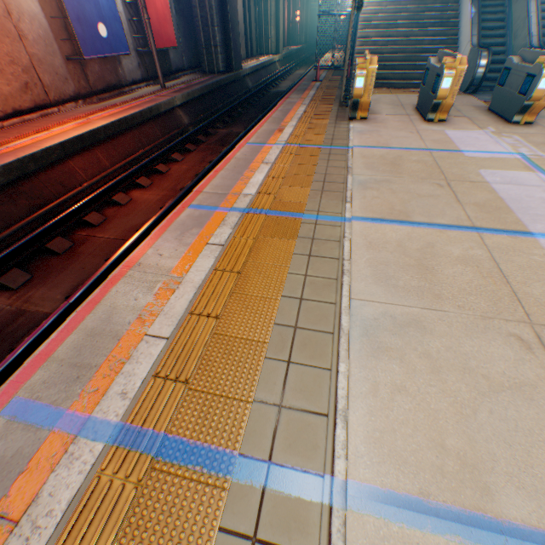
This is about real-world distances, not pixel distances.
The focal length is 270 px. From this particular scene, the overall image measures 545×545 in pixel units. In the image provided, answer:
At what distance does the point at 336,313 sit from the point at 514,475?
146cm

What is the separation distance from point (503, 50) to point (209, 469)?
55.3 ft

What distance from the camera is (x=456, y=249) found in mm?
3139

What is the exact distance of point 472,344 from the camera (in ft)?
7.23

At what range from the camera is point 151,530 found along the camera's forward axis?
1.44 m

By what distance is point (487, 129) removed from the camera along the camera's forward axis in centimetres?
664

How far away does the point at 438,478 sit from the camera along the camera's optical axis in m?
1.56

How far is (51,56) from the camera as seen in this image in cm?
889

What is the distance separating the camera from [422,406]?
185cm

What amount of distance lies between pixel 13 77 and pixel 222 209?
9.21 m

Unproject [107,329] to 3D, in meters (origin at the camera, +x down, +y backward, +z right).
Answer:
(0.51, -2.45, -1.48)

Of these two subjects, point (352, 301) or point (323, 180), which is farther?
point (323, 180)

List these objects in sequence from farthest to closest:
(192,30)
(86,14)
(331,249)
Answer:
(192,30) > (86,14) > (331,249)

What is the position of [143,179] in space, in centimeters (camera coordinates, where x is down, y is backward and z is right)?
(-261, -764, -362)

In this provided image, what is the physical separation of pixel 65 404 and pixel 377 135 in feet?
23.9

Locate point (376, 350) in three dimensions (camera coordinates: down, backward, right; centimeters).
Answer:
(62, -218, 84)

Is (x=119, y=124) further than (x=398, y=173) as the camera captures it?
Yes

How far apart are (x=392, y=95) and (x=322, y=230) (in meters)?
9.60

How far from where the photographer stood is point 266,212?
3879 millimetres

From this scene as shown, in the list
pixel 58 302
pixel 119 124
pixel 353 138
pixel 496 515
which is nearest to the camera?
pixel 496 515

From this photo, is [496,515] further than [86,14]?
No

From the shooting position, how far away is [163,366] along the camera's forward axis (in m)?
2.13

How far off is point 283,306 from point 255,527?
1.54 metres
